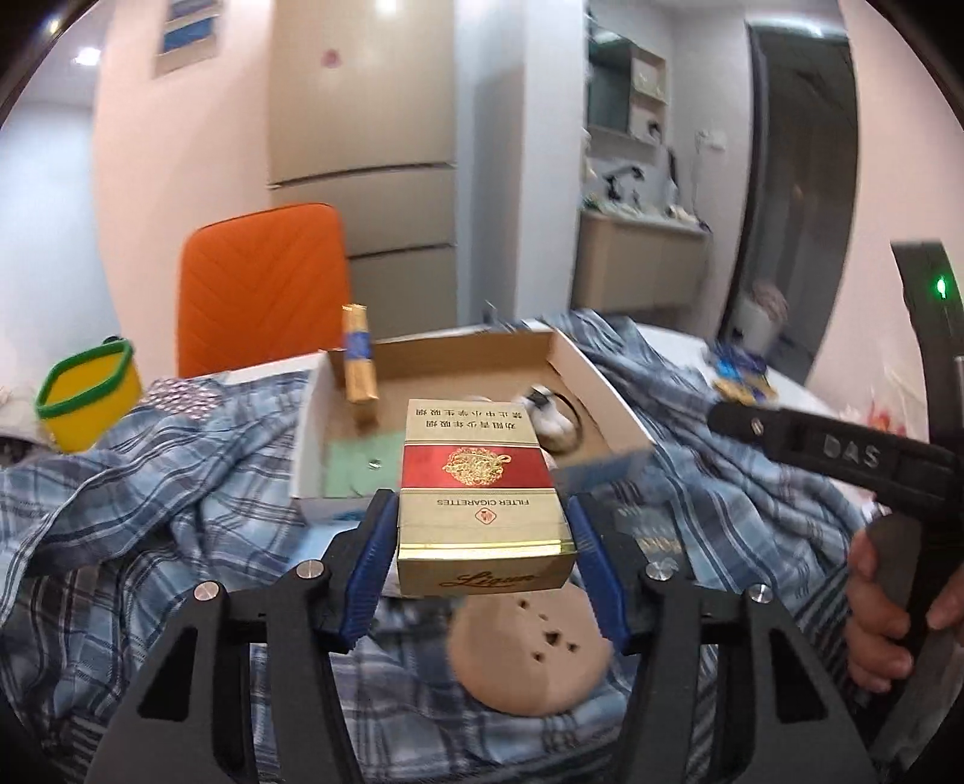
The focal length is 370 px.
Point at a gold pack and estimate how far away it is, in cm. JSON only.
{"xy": [359, 362], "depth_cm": 26.7}
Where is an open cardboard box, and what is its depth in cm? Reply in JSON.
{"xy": [594, 386], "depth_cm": 31.1}
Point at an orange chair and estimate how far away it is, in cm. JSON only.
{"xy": [262, 290], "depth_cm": 52.8}
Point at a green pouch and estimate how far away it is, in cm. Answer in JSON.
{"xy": [359, 468], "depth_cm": 25.5}
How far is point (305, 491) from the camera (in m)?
0.206
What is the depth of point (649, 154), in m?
1.533
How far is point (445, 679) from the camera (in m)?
0.144
